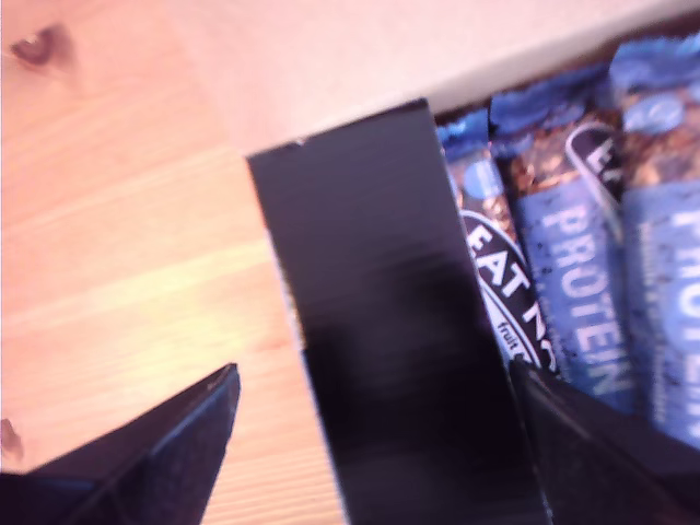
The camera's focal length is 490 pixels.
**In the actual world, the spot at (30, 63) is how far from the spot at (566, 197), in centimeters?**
Somewhere around 28.0 cm.

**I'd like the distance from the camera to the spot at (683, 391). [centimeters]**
Estimated at 11.6 cm.

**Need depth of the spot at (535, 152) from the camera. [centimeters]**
It's roughly 14.1 cm from the lens.

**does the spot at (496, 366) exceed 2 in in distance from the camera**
Yes

